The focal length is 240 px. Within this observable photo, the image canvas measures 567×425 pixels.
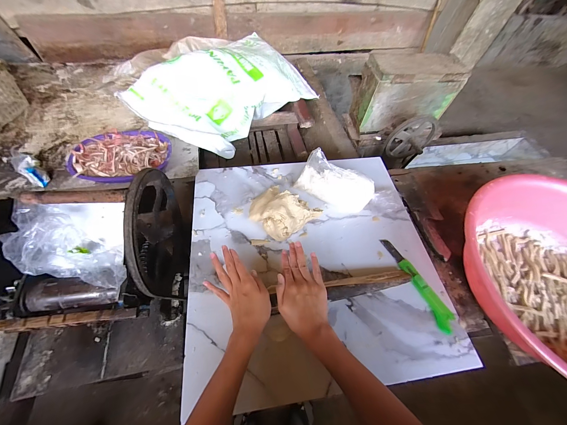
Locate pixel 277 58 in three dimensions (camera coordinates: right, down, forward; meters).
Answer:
(-0.021, -0.627, 0.981)

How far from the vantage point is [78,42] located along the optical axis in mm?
1113

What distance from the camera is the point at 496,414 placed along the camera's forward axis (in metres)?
1.054

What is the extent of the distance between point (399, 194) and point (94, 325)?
0.817 metres

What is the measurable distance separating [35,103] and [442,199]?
1516mm

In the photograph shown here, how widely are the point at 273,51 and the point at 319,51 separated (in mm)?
596

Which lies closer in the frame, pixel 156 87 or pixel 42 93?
pixel 156 87

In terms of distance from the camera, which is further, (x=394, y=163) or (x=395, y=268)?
(x=394, y=163)

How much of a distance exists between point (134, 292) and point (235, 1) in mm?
1359

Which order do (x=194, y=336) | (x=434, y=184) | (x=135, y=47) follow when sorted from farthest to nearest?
1. (x=135, y=47)
2. (x=434, y=184)
3. (x=194, y=336)

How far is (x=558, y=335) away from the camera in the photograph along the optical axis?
1.418ft

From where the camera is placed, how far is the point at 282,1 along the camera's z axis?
1.210 meters

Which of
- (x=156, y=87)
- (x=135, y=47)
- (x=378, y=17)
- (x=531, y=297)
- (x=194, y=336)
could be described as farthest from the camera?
(x=378, y=17)

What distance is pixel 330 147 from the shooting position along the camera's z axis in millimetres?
1035

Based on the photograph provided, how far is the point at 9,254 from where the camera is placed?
38.9cm

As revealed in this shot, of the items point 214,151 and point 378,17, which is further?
point 378,17

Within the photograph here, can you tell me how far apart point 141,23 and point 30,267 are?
1.215 metres

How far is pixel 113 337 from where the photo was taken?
1.940ft

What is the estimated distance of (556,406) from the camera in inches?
40.07

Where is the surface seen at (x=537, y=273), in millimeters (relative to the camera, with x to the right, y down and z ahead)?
(516, 125, 487)

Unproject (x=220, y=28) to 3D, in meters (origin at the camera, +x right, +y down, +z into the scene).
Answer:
(-0.315, -0.921, 1.205)

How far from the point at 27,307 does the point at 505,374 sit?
1670 mm

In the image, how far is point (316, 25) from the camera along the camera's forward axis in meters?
1.335
